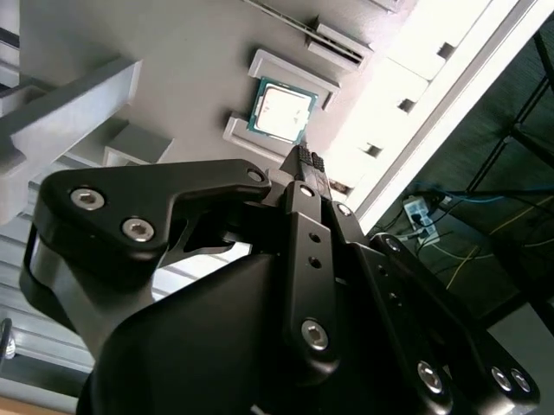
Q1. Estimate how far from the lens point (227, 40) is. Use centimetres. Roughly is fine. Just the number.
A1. 21

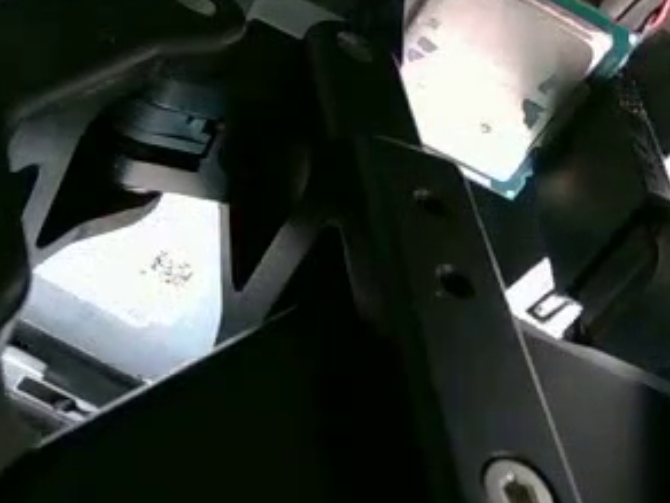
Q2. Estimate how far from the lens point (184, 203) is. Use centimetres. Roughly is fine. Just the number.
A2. 20

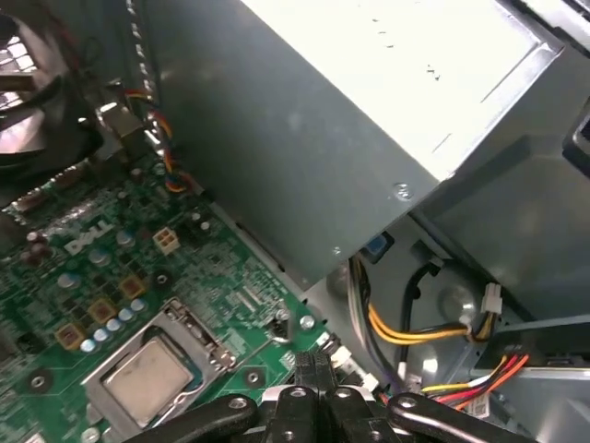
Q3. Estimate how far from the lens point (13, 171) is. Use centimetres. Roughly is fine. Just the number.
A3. 15

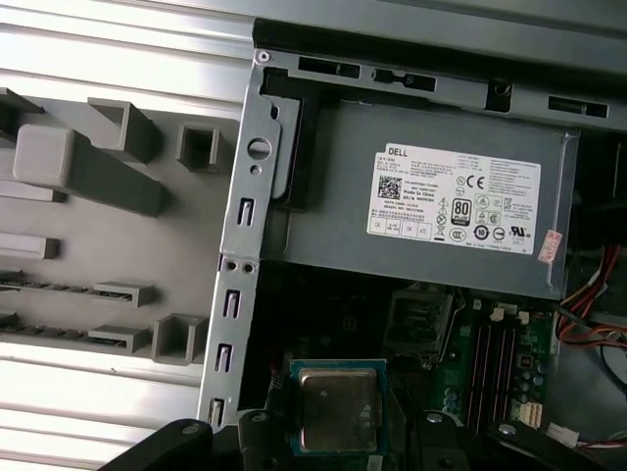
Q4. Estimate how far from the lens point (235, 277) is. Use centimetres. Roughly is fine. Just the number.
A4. 16

